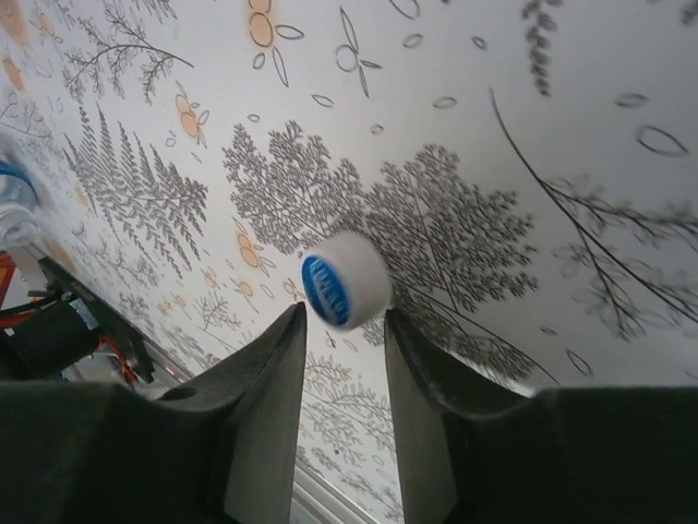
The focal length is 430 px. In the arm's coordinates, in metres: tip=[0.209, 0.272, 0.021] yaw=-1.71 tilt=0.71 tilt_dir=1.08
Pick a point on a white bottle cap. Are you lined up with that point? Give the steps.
White bottle cap: at (346, 293)
Spot straight below the gripper: (346, 315)
Gap right in the image ~ 0.007 m
Gap up in the image ~ 0.018 m
Image right, in the arm's axes = (cos(yaw), sin(yaw)) = (cos(-1.71), sin(-1.71)) = (-0.139, -0.990)
Image up, in the arm's axes = (-sin(yaw), cos(yaw)) = (0.990, -0.139)
Move = gap right * image right + gap up * image up = 0.007 * (-0.139, -0.990) + 0.018 * (0.990, -0.139) = (0.017, -0.009) m
New position = tip + move = (0.209, 0.272) + (0.017, -0.009) = (0.226, 0.263) m
Length of the move = sqrt(0.017**2 + (-0.009)**2) = 0.019 m
Lined up (within 0.02 m)? 0.019 < 0.02, so yes
